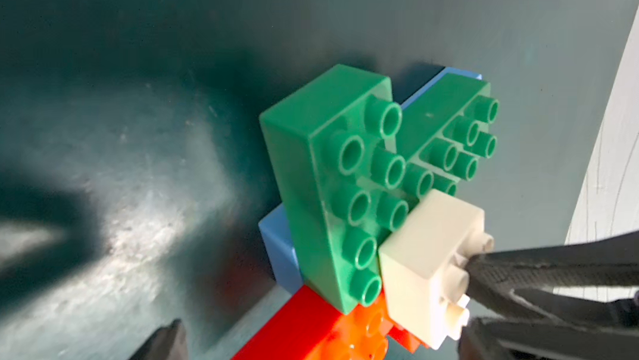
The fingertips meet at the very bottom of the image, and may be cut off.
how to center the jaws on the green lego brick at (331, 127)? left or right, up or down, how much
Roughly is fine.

Right 0 centimeters, up 5 centimeters

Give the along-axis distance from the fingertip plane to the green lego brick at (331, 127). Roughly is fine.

2 centimeters

